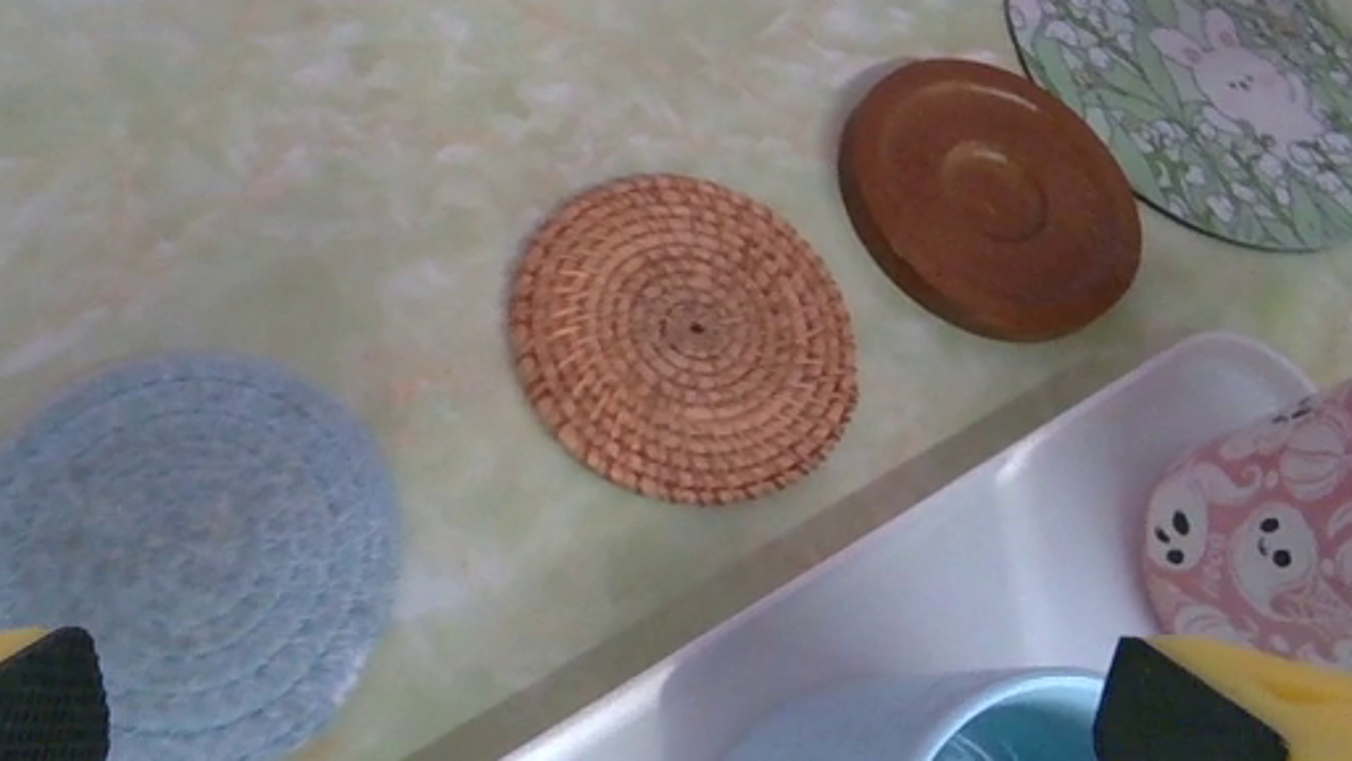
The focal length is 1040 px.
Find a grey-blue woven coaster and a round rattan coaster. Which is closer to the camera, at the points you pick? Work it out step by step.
Grey-blue woven coaster: at (172, 549), depth ≈ 24.8 cm
Round rattan coaster: at (683, 335), depth ≈ 30.8 cm
Compare the depths: 24.8 < 30.8
Answer: grey-blue woven coaster
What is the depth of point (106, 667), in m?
0.234
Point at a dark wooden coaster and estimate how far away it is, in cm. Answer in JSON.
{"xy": [989, 196], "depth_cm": 35.9}
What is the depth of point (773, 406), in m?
0.303
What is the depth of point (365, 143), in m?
0.319
